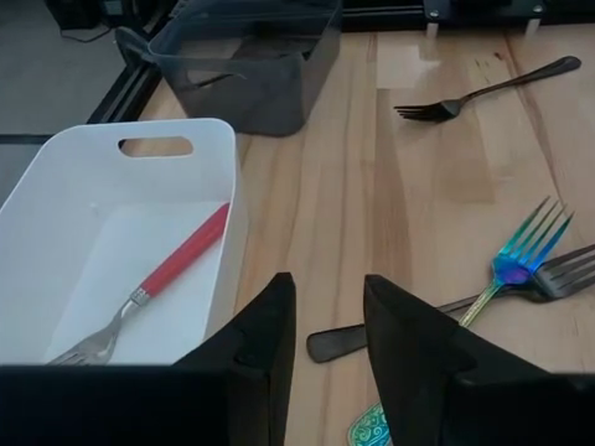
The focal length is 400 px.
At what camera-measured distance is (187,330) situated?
26.4cm

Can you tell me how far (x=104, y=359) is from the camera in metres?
0.255

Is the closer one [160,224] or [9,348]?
[9,348]

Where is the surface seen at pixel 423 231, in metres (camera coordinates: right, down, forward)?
(0.093, 0.006, 0.295)

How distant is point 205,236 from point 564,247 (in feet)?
0.840

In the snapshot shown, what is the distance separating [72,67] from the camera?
2.217 metres

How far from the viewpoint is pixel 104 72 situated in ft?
7.034

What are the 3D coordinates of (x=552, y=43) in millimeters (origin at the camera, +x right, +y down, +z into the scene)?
(270, -190, 420)

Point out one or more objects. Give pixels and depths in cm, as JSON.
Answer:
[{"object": "red-handled fork", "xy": [171, 275], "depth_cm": 28.4}]

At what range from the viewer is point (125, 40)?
1.558ft

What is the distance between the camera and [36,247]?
26.6 centimetres

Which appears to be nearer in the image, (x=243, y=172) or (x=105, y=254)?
(x=105, y=254)

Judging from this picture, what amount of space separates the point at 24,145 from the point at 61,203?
73.94 inches

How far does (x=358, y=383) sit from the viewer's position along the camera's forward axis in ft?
0.767

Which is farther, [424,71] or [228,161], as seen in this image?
[424,71]

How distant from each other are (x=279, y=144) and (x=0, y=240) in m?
0.226

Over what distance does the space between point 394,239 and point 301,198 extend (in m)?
0.083

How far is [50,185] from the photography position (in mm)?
280
